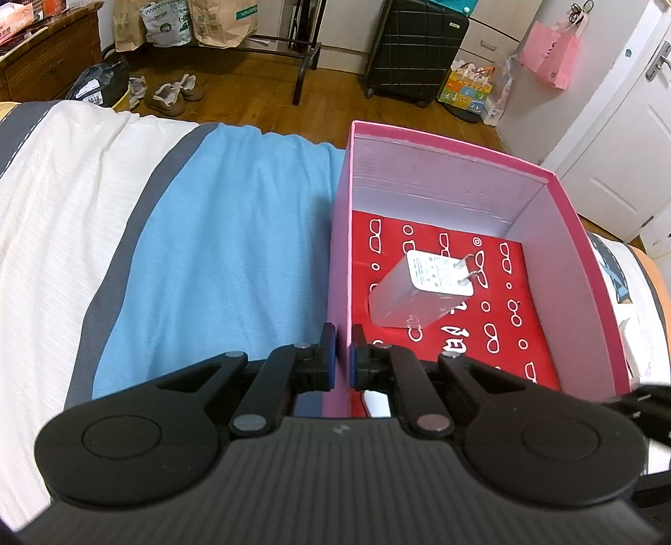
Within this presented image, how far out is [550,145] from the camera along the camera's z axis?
103.8 centimetres

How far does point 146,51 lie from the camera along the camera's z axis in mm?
1150

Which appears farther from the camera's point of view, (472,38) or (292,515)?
(472,38)

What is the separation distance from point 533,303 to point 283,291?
238mm

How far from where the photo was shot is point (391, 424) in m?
0.06

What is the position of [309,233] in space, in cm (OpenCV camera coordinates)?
(-2.7, -2.5, 28.5)

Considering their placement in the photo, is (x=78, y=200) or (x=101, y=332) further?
(x=78, y=200)

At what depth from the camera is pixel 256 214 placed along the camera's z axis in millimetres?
284

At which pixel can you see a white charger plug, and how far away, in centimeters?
(420, 289), 17.7 centimeters

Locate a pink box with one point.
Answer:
[565, 272]

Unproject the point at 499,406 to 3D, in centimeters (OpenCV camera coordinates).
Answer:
(3.7, 3.4, 6.0)

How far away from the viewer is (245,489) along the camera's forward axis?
41 millimetres

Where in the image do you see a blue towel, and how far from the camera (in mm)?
(218,260), 252 mm

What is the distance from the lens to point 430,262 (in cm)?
18.7

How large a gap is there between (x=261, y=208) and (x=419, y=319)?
17.6cm

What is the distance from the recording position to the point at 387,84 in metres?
1.23

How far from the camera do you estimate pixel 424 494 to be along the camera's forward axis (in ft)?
0.13

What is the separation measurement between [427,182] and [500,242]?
108 millimetres

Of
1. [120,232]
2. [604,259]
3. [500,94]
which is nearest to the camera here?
[120,232]

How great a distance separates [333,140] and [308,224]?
2.819 feet

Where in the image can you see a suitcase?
(414, 50)
